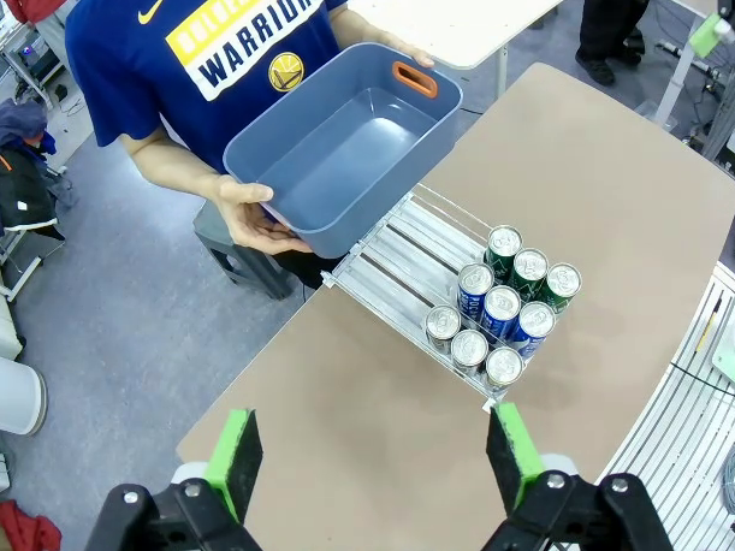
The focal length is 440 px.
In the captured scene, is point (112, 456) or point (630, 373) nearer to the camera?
point (630, 373)

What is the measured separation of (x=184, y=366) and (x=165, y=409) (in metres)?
0.215

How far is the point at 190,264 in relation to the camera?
1974mm

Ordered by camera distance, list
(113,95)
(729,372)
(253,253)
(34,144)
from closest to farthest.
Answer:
(113,95) < (729,372) < (253,253) < (34,144)

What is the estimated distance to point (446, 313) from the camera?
0.612m

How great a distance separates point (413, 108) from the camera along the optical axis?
59.4 cm

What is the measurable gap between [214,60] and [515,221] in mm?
585

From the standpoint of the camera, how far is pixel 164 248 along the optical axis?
2.043 m

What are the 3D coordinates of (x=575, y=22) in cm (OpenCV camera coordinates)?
(132.7, -163.1, 222.2)

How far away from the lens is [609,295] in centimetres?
69.0

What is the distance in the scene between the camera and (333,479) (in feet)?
2.178

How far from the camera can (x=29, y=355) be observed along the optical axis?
1938 millimetres

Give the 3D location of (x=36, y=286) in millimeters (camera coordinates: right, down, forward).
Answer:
(-2054, 65, 2135)

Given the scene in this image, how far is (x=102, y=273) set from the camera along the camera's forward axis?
2.060 metres

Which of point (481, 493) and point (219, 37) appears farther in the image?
point (481, 493)

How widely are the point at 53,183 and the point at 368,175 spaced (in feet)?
8.519

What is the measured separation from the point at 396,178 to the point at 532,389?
0.415 m

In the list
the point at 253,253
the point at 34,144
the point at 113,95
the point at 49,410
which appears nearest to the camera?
the point at 113,95

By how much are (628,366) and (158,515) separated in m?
0.750

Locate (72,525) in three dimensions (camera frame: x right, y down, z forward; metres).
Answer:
(-1.448, 1.212, 1.505)

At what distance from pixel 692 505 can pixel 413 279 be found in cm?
75.8

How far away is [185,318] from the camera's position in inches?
73.08

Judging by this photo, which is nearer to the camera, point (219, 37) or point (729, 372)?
point (219, 37)
